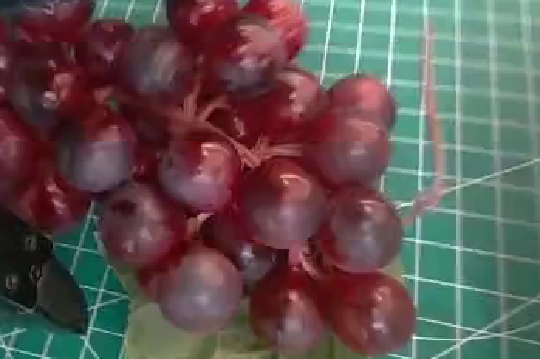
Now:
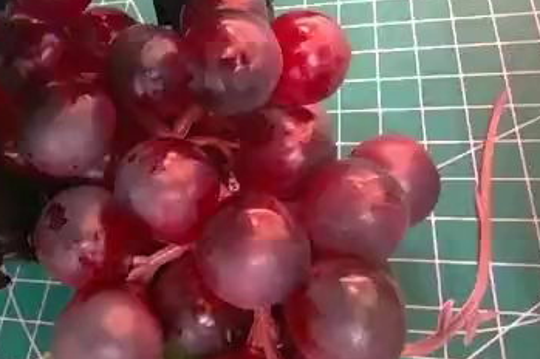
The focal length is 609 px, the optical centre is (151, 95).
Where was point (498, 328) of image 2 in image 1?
[458, 340]
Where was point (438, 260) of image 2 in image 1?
[418, 277]
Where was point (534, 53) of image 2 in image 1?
[522, 108]
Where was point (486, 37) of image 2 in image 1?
[484, 86]
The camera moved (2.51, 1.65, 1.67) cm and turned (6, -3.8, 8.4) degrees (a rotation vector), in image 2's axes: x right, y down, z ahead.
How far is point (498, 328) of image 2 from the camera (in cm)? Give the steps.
In image 1: (458, 340)
Lens distortion: too large to triangulate
Estimated depth ≈ 11.9 cm
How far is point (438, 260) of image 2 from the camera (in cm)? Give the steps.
In image 1: (418, 277)
Lens distortion: small
Corrected for the turn = (418, 277) rotated by (-6, 3.8, -8.4) degrees = (509, 309)
Shift in x = 509 − 438 = 71 px
Pixels from centre = 509 − 151 = 358 px
Depth = (focal length × move right − pixels from centre × move ahead) ÷ shift = (609 × 2.51 − 358 × 1.67) ÷ 71 = (1528.59 − 597.86) ÷ 71 = 930.73 ÷ 71 = 13.1 cm
